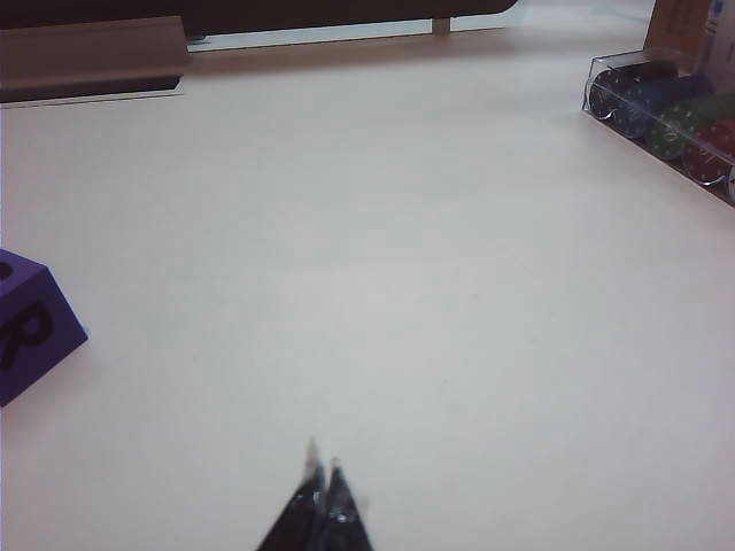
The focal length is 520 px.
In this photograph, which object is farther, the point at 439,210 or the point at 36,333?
the point at 439,210

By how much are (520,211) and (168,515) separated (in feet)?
0.889

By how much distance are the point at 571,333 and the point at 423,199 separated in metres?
0.152

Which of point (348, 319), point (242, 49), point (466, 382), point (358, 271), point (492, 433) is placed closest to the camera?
point (492, 433)

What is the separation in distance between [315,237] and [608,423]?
20.3 centimetres

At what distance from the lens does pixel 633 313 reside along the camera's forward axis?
10.76 inches

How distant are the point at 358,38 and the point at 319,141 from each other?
1.007 ft

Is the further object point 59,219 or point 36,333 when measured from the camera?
point 59,219

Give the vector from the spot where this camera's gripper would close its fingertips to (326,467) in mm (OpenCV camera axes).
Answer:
(-10, 42, 118)

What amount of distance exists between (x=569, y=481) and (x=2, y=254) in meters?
0.280

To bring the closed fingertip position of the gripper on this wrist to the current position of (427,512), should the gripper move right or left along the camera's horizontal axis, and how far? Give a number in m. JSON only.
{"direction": "right", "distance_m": 0.029}

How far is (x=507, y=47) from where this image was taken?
630 mm

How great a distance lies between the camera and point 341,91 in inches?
21.62

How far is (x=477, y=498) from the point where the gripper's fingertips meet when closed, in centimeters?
12.6

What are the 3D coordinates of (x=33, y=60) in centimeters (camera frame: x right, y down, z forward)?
(-40.8, -25.7, 62.7)

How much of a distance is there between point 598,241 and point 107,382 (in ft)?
0.942

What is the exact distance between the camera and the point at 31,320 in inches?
9.80

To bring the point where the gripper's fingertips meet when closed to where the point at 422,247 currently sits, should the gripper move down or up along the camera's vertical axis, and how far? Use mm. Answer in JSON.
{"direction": "up", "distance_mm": 54}

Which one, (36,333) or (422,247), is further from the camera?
(422,247)

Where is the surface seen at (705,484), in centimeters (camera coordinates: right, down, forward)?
(12.7, 8.1, 20.0)

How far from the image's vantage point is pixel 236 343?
0.272 meters

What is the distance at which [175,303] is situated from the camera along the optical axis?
299 millimetres

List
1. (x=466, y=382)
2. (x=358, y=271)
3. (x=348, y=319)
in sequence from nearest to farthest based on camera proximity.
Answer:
(x=466, y=382) < (x=348, y=319) < (x=358, y=271)

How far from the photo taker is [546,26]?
687mm

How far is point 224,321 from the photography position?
285 millimetres

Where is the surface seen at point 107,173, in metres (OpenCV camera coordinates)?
(-0.218, -0.082, 0.430)

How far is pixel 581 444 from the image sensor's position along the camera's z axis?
0.217 metres
